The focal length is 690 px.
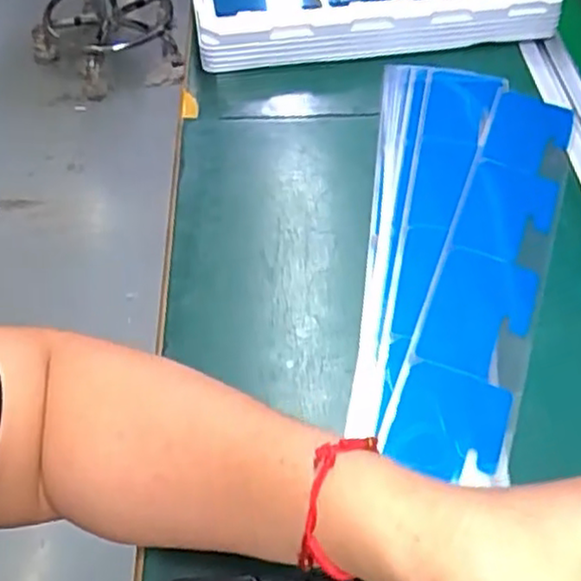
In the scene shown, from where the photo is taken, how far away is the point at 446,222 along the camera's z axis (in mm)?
469

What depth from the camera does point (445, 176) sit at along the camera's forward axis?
1.623 ft

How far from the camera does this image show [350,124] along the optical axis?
538mm

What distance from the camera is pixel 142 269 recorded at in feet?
5.04

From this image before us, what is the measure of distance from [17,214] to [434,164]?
46.65 inches

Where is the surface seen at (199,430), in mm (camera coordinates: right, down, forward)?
(-40, 61, 313)

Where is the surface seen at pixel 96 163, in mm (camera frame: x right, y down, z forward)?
(-427, -281, 1510)

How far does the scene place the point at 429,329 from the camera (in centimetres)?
42.4

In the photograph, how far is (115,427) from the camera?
325mm

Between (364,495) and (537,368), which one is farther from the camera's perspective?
(537,368)

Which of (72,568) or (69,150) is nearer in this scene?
(72,568)

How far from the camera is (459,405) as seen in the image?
0.40m

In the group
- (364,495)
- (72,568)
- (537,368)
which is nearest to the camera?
(364,495)

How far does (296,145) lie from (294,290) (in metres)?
0.13

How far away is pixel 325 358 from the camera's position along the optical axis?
16.52 inches

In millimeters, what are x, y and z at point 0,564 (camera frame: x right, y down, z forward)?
(-421, 394, 1060)

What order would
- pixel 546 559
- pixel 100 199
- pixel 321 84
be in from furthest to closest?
pixel 100 199
pixel 321 84
pixel 546 559

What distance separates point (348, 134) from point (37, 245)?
1.15 metres

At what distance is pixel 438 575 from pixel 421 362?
17.8 cm

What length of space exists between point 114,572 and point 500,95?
89.7 cm

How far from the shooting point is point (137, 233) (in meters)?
1.49

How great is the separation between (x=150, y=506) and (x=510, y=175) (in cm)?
34.2
